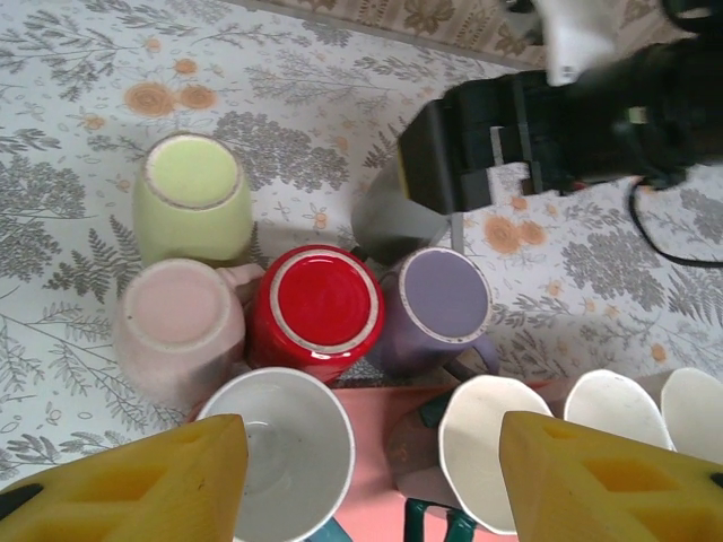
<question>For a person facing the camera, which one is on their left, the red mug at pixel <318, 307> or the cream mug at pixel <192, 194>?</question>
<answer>the red mug</answer>
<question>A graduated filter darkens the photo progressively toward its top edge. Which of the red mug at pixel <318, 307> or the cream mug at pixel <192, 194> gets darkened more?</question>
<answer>the cream mug</answer>
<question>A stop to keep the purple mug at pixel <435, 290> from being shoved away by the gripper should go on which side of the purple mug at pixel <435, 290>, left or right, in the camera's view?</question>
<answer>right</answer>
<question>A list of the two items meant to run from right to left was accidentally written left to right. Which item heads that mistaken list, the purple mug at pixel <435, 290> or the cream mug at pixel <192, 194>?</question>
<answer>the cream mug</answer>
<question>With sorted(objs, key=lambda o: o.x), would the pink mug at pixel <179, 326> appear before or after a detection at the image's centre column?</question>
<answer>before</answer>
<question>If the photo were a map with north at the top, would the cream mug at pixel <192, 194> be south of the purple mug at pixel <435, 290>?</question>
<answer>no</answer>
